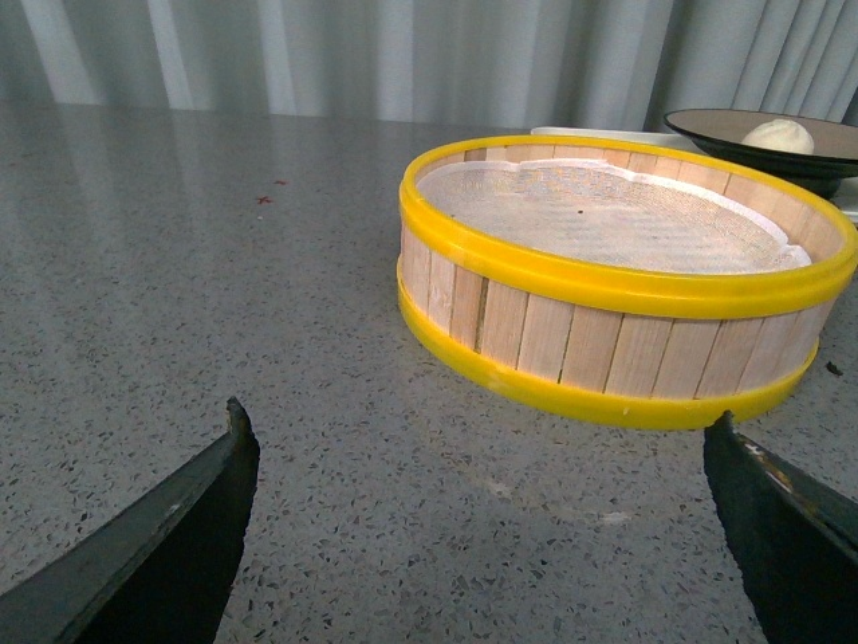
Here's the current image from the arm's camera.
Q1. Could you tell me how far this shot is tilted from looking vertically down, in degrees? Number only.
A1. 59

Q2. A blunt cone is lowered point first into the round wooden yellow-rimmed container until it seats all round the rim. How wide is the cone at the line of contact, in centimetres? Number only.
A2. 21.3

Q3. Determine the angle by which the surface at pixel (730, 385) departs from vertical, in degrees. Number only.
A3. 1

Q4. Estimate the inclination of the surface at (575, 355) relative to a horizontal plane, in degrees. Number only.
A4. 89

